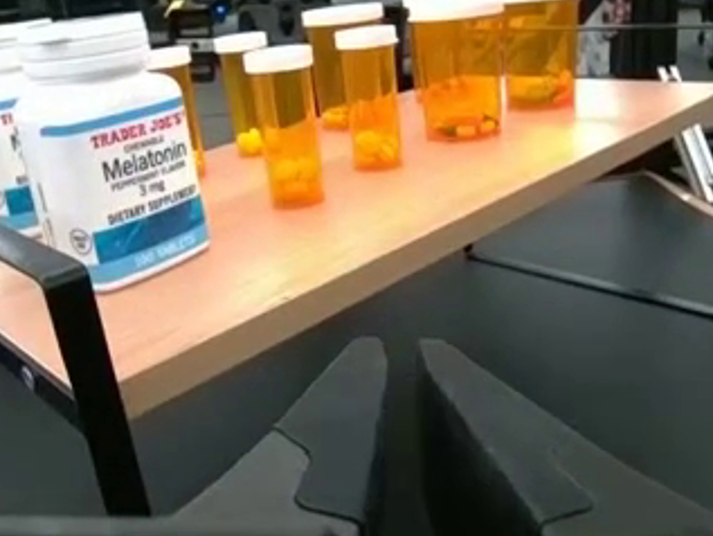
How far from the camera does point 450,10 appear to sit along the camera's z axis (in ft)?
1.140

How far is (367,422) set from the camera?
0.079 meters

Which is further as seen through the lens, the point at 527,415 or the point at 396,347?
the point at 396,347

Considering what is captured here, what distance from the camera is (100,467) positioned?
7.07 inches

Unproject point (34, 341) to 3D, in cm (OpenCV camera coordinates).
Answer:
(-9.3, 2.1, 20.6)

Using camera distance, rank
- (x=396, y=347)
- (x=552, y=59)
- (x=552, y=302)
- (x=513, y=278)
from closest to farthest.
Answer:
(x=552, y=59)
(x=396, y=347)
(x=552, y=302)
(x=513, y=278)

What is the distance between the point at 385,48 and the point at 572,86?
15.5cm

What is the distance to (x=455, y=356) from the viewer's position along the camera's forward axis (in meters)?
0.100

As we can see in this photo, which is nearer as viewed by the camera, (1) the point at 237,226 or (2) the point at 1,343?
(2) the point at 1,343

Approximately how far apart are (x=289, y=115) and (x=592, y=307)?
30.4cm

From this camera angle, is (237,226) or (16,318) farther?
(237,226)

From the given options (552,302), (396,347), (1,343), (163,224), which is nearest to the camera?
(1,343)

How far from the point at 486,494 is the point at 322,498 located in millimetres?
19

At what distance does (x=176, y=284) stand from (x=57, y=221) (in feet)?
0.141

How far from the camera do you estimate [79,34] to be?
0.211 metres

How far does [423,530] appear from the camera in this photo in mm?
328

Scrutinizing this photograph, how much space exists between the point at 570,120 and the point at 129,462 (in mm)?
302

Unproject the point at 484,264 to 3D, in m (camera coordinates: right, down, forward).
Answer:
(0.102, -0.003, 0.593)

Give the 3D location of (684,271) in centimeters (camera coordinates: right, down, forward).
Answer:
(24.0, 0.2, 54.2)

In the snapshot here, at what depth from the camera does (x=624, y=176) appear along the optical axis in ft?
2.462

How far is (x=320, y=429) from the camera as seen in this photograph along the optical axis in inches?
3.00

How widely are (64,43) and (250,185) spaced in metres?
0.136

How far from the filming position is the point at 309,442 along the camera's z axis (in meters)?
0.073
